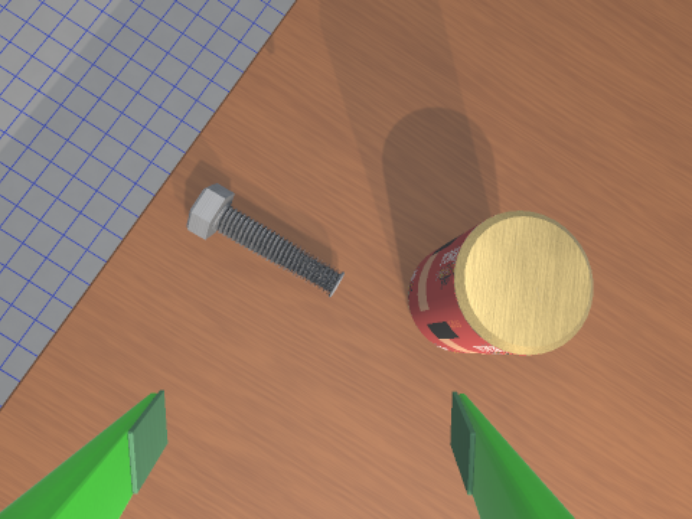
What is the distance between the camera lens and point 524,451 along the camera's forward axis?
38.1 cm

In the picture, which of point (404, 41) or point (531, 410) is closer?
point (531, 410)

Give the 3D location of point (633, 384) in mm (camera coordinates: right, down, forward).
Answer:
(202, 88, 398)

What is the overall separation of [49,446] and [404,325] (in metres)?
0.236

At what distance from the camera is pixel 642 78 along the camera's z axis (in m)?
0.436

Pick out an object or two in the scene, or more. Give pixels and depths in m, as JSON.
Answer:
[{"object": "can", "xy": [503, 287], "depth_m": 0.282}, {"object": "bolt", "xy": [255, 237], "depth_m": 0.359}]

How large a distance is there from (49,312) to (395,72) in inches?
32.61

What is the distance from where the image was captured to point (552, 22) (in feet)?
1.422

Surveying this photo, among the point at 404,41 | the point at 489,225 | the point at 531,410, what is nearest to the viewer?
the point at 489,225

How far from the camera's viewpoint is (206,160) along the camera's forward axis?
1.263 ft

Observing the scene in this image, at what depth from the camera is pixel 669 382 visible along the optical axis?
401 mm

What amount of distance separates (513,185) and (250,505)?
282 mm

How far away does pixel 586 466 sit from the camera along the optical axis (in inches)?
15.15

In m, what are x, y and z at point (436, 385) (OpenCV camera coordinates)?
(0.061, 0.085, 0.381)

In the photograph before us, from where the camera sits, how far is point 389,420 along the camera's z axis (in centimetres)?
37.4

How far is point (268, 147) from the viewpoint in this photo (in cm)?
39.2

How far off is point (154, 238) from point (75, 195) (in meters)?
0.748

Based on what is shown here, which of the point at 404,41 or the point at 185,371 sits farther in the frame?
the point at 404,41
